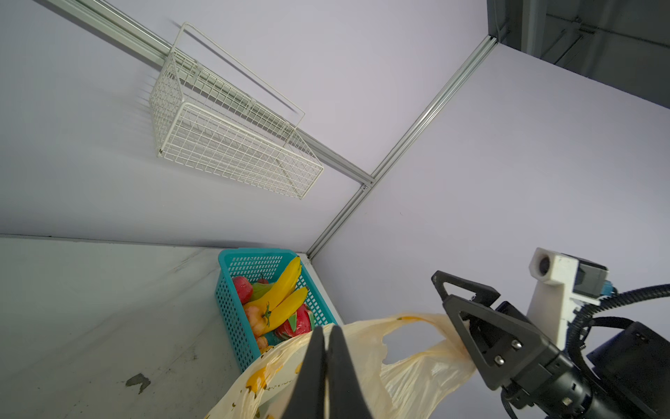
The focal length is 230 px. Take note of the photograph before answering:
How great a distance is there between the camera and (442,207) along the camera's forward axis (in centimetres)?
75.7

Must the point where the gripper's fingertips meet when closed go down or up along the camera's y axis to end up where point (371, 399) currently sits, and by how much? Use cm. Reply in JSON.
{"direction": "down", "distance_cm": 9.4}

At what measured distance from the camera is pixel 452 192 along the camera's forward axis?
2.453 ft

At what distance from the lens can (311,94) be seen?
21.29 inches

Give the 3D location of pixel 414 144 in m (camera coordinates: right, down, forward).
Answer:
(0.304, -0.209, 0.849)

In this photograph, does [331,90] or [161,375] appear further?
[331,90]

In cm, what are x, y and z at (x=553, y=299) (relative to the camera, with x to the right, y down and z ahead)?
(22.2, 8.6, 23.3)

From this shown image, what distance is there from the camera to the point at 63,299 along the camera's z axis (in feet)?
1.26

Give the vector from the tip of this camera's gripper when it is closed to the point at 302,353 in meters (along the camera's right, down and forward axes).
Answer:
(-0.026, 0.086, 0.142)

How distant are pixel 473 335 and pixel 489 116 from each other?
0.70 meters

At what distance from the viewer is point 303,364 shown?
0.241 ft

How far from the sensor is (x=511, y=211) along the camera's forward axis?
651mm

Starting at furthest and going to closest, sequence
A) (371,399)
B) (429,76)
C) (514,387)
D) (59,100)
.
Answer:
(429,76), (59,100), (514,387), (371,399)

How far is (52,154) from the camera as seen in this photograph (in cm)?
37.5

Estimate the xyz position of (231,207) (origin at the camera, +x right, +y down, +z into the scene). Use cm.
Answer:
(-26.7, 0.2, 64.1)

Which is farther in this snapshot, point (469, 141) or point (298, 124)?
point (469, 141)

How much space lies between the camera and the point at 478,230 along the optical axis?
68.9 cm

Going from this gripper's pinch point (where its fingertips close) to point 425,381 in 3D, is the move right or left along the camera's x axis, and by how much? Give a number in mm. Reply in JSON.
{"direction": "right", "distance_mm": 90}

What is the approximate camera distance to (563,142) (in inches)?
24.07

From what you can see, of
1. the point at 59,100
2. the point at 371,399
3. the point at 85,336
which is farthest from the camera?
the point at 85,336

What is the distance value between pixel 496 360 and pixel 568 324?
0.09m

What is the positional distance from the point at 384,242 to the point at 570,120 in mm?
591

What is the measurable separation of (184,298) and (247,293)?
0.13 metres

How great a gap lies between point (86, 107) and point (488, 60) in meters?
1.01

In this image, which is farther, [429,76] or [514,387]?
[429,76]

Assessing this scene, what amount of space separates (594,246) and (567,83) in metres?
0.40

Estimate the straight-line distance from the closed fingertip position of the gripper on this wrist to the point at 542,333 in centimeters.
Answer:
23.8
